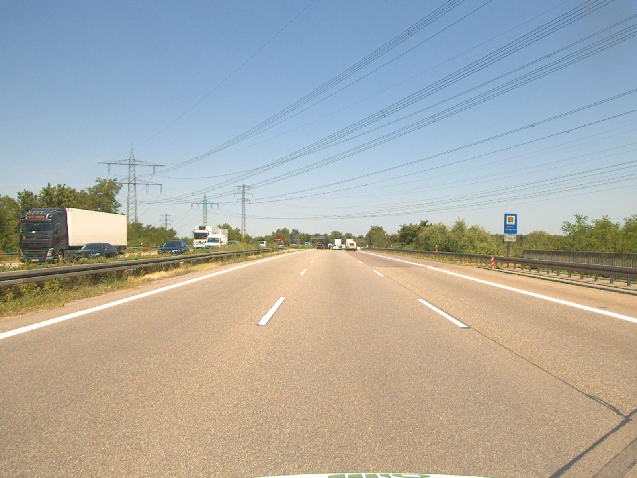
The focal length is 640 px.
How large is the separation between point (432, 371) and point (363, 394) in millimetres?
1381

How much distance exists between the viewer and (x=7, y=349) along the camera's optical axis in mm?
9223

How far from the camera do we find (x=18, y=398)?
6.26 m

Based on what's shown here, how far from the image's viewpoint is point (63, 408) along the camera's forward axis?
19.2 ft

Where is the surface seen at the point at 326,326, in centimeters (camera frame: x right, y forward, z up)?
(14, 1151, -150)

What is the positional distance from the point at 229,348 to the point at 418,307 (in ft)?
22.5

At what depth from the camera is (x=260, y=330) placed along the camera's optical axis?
36.1ft

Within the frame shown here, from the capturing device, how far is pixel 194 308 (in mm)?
14584

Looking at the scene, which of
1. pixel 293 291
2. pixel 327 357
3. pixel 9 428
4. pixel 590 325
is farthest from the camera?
pixel 293 291

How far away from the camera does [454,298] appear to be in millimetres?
17526

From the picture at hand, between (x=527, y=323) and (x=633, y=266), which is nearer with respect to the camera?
(x=527, y=323)

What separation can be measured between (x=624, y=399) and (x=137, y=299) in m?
13.0

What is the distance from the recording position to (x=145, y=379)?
7117 mm

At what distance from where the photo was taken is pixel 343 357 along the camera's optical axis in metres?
8.50

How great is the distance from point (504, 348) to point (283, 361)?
336cm

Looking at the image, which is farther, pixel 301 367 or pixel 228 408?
pixel 301 367

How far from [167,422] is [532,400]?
11.2 ft

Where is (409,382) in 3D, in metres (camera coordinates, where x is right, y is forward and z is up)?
(1.00, 7.05, -1.50)

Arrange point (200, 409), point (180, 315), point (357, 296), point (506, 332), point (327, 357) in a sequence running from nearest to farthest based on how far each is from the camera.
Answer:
point (200, 409) < point (327, 357) < point (506, 332) < point (180, 315) < point (357, 296)

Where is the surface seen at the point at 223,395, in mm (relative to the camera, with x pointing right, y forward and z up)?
(-918, 6306, -1454)

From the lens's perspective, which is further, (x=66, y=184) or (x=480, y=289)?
(x=66, y=184)

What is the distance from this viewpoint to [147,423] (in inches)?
213

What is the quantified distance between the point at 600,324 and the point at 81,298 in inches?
500
